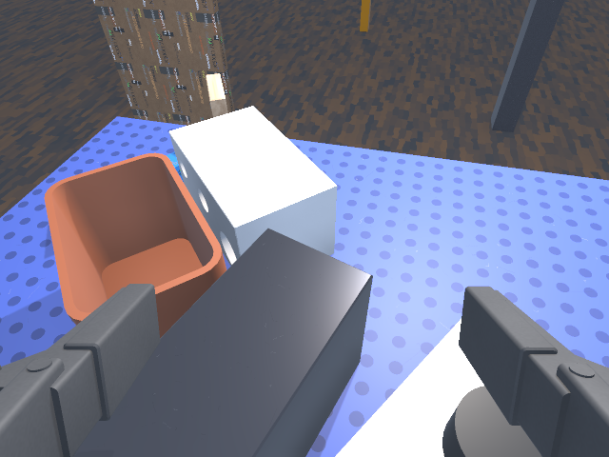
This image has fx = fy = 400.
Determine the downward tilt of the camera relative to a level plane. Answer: 45 deg.
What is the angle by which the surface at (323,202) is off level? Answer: 90 deg.
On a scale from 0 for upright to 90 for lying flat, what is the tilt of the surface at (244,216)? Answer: 90 deg.
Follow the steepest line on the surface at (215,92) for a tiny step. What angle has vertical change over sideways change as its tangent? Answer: 0 deg.
